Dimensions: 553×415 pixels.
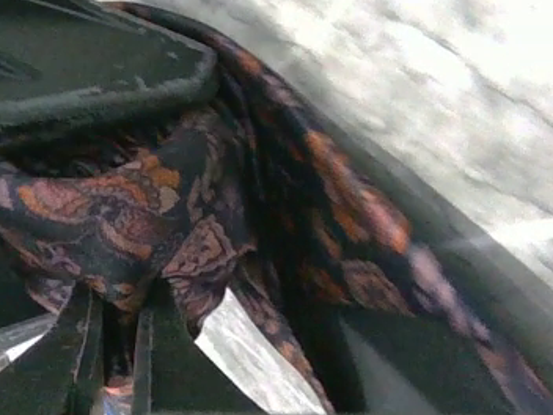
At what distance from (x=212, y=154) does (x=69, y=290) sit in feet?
0.12

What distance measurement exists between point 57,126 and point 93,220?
0.02 metres

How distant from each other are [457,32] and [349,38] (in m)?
0.02

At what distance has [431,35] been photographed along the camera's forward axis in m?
0.10

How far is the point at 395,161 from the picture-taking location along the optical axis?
0.12 metres

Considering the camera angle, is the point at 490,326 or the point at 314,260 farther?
the point at 314,260

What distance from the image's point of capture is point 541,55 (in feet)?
0.29

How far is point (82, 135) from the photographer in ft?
0.41

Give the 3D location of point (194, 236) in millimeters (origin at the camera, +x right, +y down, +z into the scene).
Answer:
(-16, 5, 128)

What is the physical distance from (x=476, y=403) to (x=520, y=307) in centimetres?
1.6

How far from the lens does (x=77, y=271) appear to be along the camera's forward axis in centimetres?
12.1

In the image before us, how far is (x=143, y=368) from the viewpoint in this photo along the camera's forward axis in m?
0.09

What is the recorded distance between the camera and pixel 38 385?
8.3 centimetres

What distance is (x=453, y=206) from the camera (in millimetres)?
112

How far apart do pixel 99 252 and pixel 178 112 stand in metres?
0.03

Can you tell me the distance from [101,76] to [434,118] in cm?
6.0

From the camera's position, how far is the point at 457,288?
111 millimetres

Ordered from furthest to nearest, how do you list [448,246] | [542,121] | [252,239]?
[252,239], [448,246], [542,121]

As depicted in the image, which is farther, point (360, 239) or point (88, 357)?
point (360, 239)

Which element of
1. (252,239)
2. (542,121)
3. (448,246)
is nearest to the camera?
(542,121)

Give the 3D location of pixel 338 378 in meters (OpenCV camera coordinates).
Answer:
(0.011, 0.032, 0.132)

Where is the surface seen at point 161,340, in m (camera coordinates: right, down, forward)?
(-0.018, 0.020, 0.102)

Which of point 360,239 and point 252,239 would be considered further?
point 252,239
